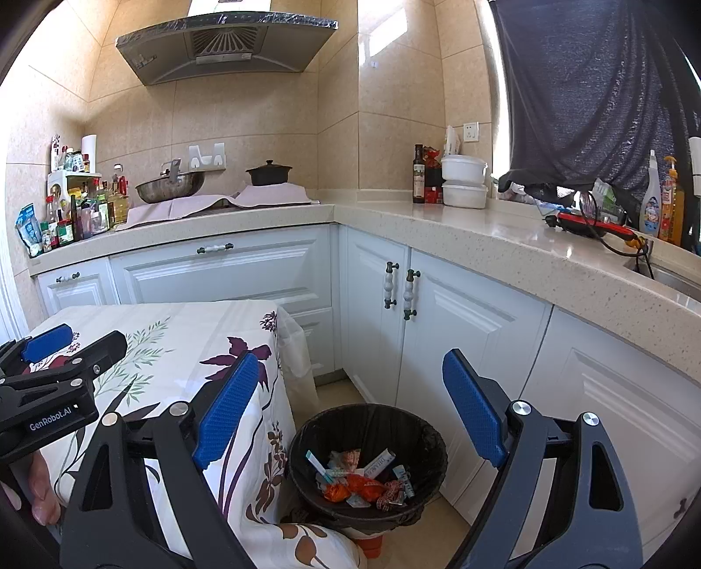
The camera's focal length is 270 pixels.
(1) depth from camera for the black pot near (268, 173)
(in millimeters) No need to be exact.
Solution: 994 millimetres from the camera.
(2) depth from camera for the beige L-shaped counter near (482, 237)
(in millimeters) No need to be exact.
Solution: 359 millimetres from the camera.
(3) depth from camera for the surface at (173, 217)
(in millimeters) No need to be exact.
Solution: 708 millimetres from the camera.
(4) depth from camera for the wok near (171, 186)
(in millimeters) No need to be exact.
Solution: 781 millimetres from the camera.
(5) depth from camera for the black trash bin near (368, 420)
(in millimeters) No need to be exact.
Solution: 504 millimetres from the camera.
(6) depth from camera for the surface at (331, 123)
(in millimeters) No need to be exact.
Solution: 1105 millimetres from the camera.
